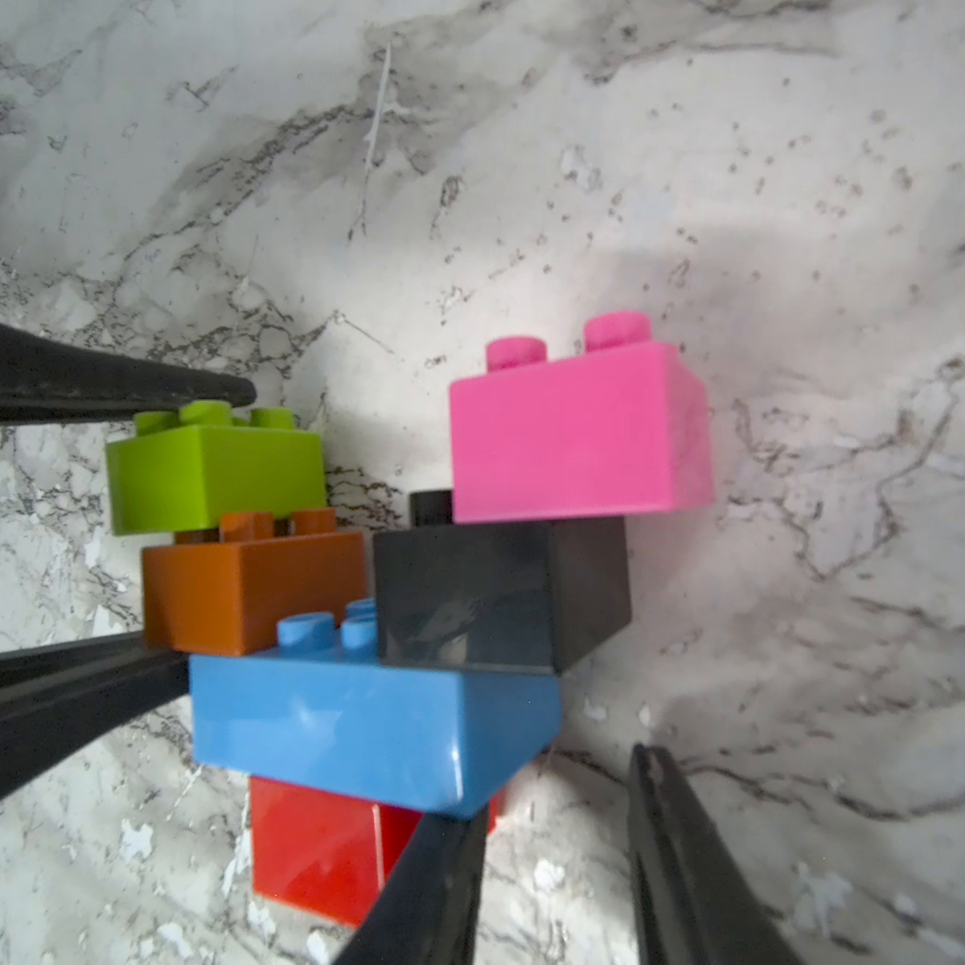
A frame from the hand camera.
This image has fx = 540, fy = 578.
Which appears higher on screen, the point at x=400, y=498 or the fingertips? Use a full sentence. In the image, the point at x=400, y=498 appears higher than the fingertips.
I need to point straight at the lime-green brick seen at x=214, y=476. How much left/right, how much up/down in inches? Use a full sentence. The in-plane displacement between the gripper axis and the lime-green brick seen at x=214, y=476 amounts to 2.6 in to the left and 1.6 in up.
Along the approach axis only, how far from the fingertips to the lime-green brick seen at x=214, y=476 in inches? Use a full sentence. To be level with the lime-green brick seen at x=214, y=476, the gripper must still advance 1.2 in.
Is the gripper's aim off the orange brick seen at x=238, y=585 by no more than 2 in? No.
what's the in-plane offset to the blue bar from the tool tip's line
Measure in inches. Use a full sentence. To aim the arm at the blue bar, jog it 1.2 in to the left and 0.8 in up.
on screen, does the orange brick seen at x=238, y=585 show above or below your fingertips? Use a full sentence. The orange brick seen at x=238, y=585 appears above the fingertips in the image.
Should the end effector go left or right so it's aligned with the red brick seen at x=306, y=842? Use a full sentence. The lateral correction needed for the red brick seen at x=306, y=842 is to the left.
